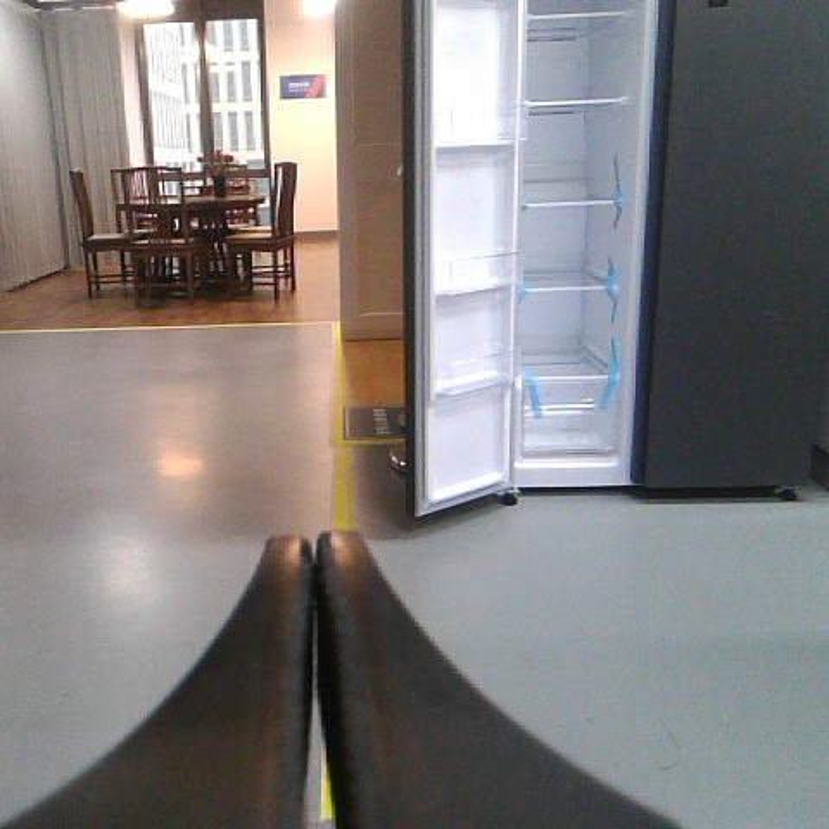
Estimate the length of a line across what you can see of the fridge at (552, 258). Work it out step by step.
Physical size ≈ 113.5 cm
Endpoints: (405, 258), (817, 258)
Size in the image = 817 − 405 = 412 px
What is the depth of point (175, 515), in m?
2.548
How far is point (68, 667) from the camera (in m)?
1.795
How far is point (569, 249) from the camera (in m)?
2.862
